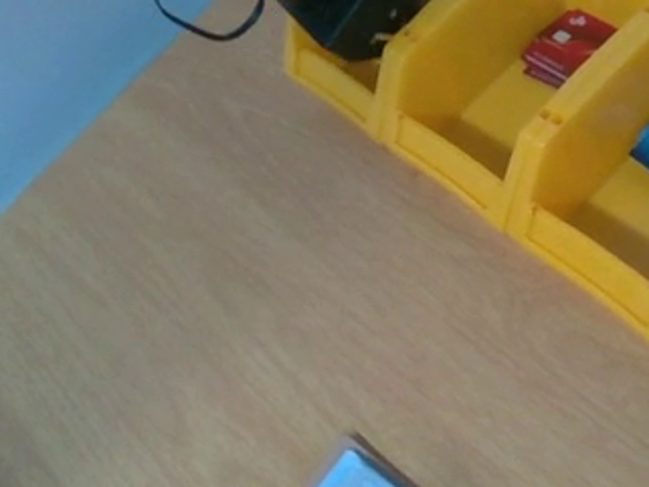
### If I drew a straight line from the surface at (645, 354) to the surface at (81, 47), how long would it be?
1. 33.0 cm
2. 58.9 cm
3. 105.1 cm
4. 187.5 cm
2. 58.9 cm

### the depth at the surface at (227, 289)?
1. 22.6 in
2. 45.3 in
1. 22.6 in

